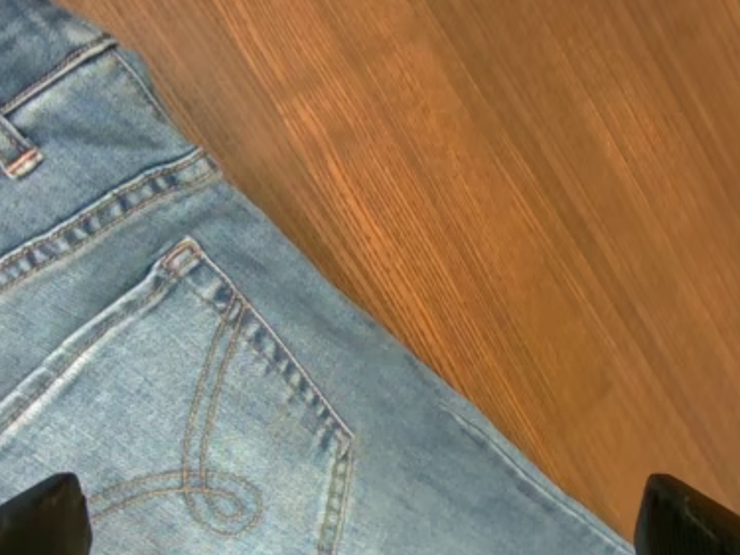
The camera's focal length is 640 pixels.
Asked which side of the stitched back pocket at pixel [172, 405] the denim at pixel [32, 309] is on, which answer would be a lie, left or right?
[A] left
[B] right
[B]

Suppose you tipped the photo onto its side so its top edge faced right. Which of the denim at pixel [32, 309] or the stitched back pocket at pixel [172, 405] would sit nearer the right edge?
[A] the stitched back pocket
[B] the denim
[B]

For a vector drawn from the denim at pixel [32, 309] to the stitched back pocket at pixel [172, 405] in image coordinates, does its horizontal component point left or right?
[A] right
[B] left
[A]

